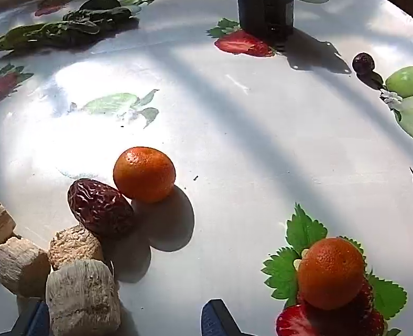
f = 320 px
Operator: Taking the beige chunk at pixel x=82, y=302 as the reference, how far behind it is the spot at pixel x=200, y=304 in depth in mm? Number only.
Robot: 28
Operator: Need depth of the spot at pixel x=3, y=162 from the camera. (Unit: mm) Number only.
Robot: 211
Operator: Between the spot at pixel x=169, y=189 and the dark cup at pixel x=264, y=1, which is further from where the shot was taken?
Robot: dark cup at pixel x=264, y=1
